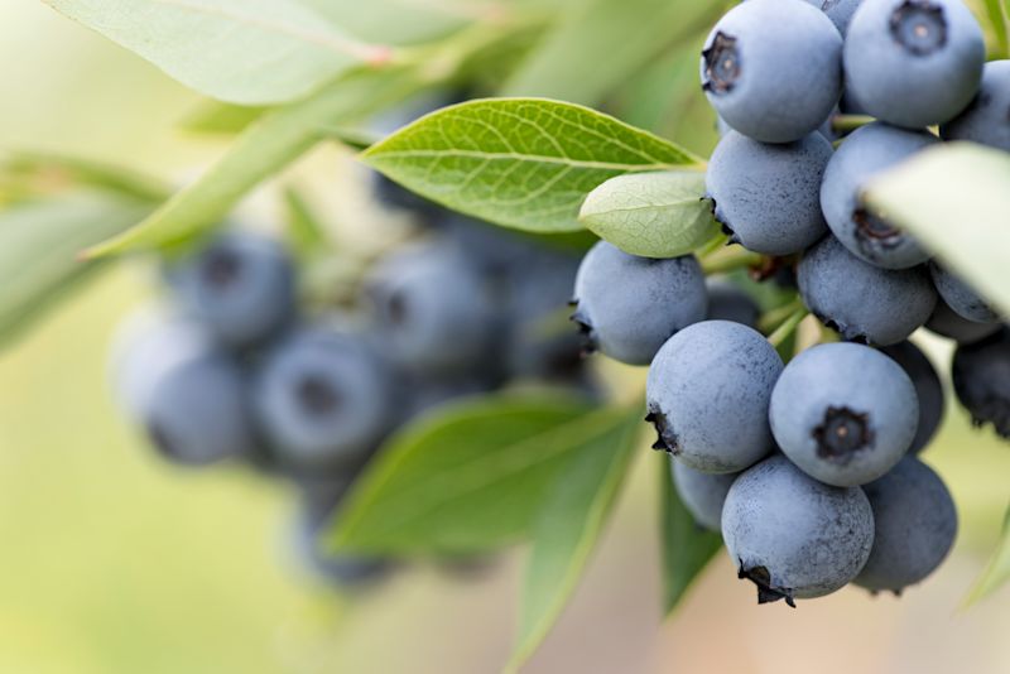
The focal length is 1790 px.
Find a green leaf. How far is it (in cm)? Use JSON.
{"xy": [263, 155], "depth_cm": 20.8}
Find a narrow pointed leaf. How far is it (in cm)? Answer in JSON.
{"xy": [519, 159], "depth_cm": 19.2}
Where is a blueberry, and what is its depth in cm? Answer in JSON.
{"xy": [796, 532], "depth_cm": 17.6}
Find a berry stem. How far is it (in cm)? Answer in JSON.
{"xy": [729, 260], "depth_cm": 19.9}
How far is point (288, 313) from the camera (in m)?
0.29
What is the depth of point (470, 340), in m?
0.29
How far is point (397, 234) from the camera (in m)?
0.31
